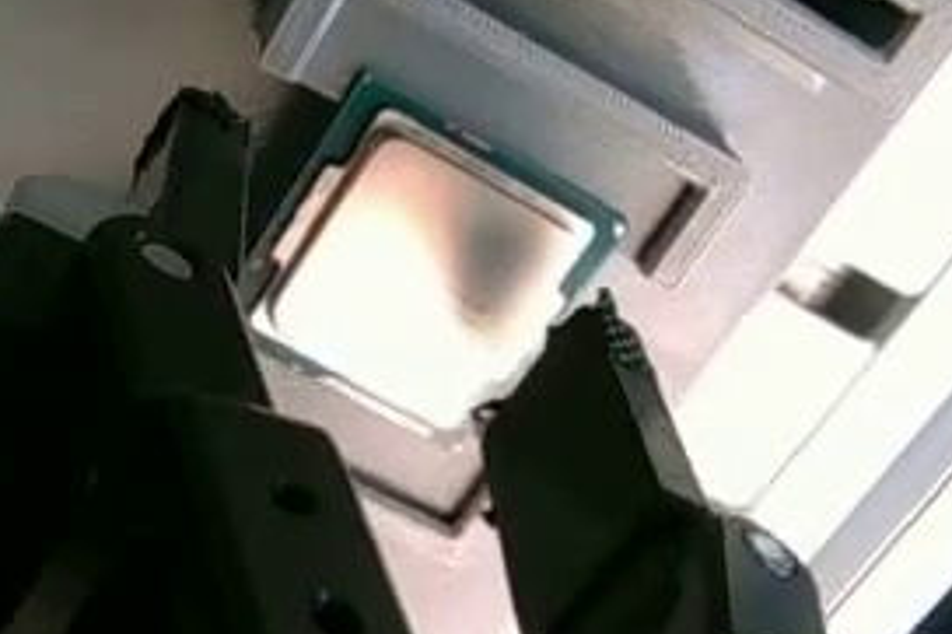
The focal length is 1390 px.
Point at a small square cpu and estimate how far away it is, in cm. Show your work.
Position in the image: (428, 257)
Opposite edges: (357, 397), (492, 148)
Size in the image = sqrt((492 - 357)**2 + (397 - 148)**2) = 283 px
True size ~ 3.5 cm
Distance from the camera = focal length * true size / size in the image = 1390 * 3.5 / 283 = 17.2 cm
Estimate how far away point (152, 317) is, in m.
0.105
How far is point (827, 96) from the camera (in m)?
0.170
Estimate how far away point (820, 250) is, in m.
0.188
